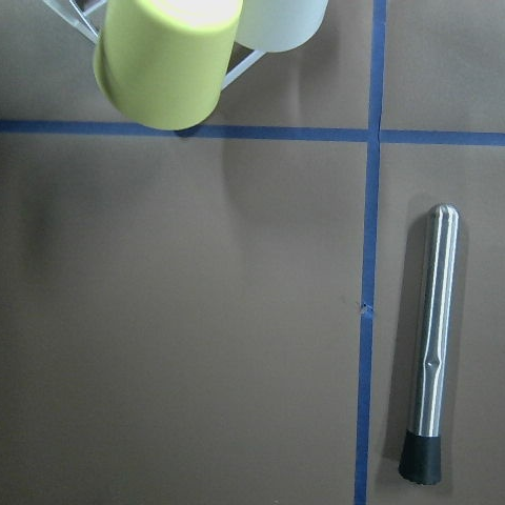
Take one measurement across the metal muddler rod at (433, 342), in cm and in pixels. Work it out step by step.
Physical size ≈ 20.7 cm
Edges: (418, 483), (449, 205)
Size in pixels = √((449 − 418)² + (483 − 205)²) = 280 px
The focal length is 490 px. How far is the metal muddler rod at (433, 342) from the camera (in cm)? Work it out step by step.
Depth = focal length × physical size ÷ size in pixels = 490 × 20.7 ÷ 280 = 36.2 cm
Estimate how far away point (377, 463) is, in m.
0.39
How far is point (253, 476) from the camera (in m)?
0.39
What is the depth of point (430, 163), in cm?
37.5
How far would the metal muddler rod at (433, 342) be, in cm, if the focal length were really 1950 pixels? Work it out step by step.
Depth = focal length × physical size ÷ size in pixels = 1950 × 20.7 ÷ 280 = 144.2 cm
